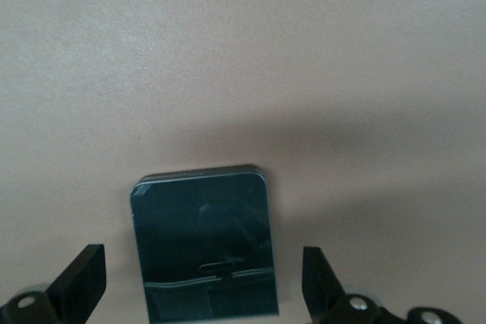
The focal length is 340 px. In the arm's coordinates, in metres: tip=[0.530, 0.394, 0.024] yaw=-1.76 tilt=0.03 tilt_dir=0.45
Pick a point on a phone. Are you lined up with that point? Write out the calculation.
Phone: pixel (204, 254)
Going straight down, the gripper lands at: (208, 244)
Offset right in the picture ~ -0.002 m
Offset up in the picture ~ -0.005 m
Picture right, in the arm's axes = (cos(yaw), sin(yaw)) = (cos(-1.76), sin(-1.76)) = (-0.188, -0.982)
Picture up, in the arm's axes = (-sin(yaw), cos(yaw)) = (0.982, -0.188)
Move = offset right * picture right + offset up * picture up = -0.002 * (-0.188, -0.982) + (-0.005) * (0.982, -0.188) = (-0.005, 0.003) m
New position = tip + move = (0.530, 0.394) + (-0.005, 0.003) = (0.525, 0.397) m
Length of the move = sqrt((-0.005)**2 + 0.003**2) = 0.006 m
Lined up (within 0.02 m)? 0.006 < 0.02, so yes
